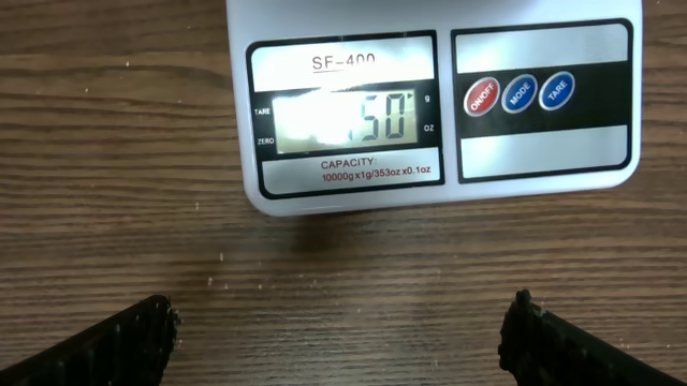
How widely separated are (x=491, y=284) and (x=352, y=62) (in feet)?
0.343

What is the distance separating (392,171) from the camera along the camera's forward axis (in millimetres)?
129

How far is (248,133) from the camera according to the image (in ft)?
0.409

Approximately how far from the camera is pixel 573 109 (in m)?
0.130

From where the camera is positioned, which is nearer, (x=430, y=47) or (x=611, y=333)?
(x=430, y=47)

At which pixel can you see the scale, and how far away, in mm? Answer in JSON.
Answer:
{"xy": [446, 107], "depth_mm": 127}

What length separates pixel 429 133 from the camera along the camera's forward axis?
0.420 feet

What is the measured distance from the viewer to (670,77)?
5.93 inches

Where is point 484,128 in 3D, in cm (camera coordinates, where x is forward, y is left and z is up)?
(12.9, -5.2, 2.4)

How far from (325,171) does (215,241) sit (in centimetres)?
5.5

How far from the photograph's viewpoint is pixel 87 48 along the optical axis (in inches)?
5.54

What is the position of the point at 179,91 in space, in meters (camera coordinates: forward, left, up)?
(0.142, 0.068, 0.042)

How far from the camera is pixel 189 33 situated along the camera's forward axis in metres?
0.143

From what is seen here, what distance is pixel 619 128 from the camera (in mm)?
131

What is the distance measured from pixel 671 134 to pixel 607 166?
0.156 ft

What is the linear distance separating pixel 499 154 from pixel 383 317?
79mm
